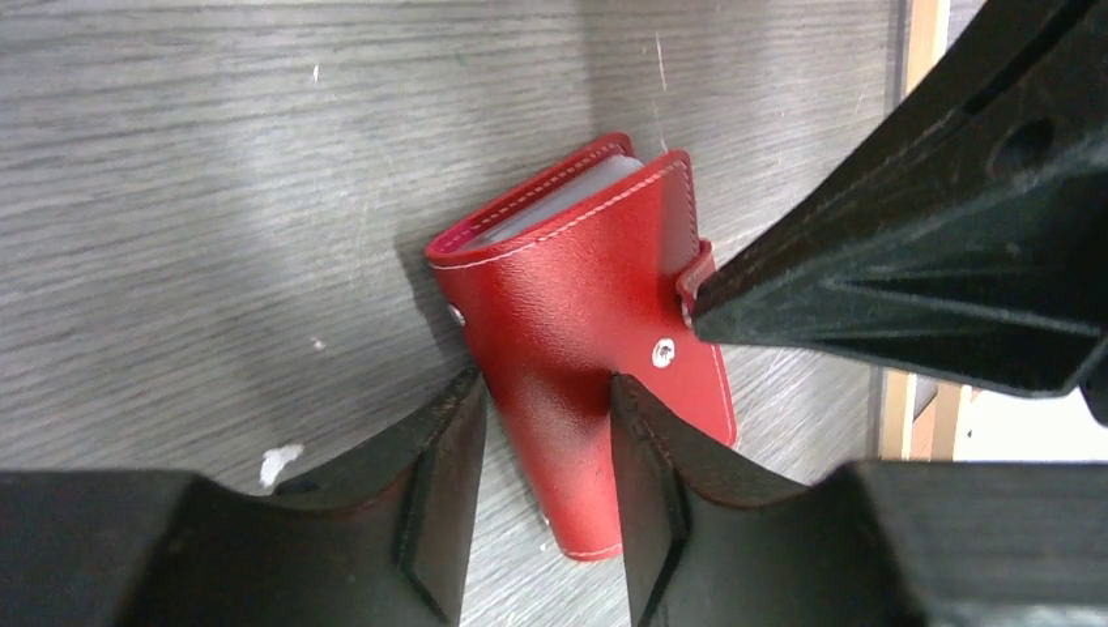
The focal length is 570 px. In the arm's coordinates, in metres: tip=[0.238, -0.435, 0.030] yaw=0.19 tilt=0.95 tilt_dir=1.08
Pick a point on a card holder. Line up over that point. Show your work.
Card holder: at (567, 281)
Where the gripper would land: (544, 384)
Gap right in the image ≈ -0.004 m
Gap up in the image ≈ 0.029 m
Image right, in the arm's axes = (cos(yaw), sin(yaw)) = (cos(0.19), sin(0.19)) = (0.982, 0.189)
Image up, in the arm's axes = (-sin(yaw), cos(yaw)) = (-0.189, 0.982)
Move = gap right × image right + gap up × image up = -0.004 × (0.982, 0.189) + 0.029 × (-0.189, 0.982) = (-0.009, 0.028) m
Target = tip + move = (0.238, -0.435) + (-0.009, 0.028) = (0.229, -0.407) m
Length of the move = √((-0.009)² + 0.028²) = 0.029 m
Already lined up (within 0.02 m)? 0.029 ≥ 0.02, so no
